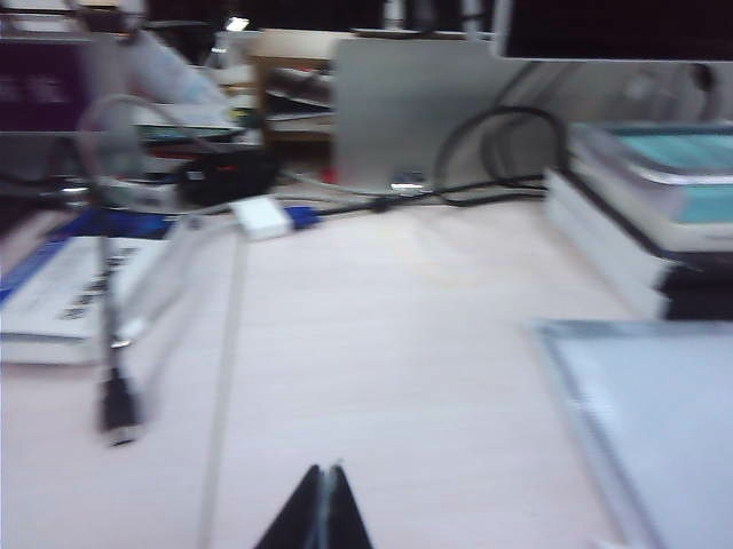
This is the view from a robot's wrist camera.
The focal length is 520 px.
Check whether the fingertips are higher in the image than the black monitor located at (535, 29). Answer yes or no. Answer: no
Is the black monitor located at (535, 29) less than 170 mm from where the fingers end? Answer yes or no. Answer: no
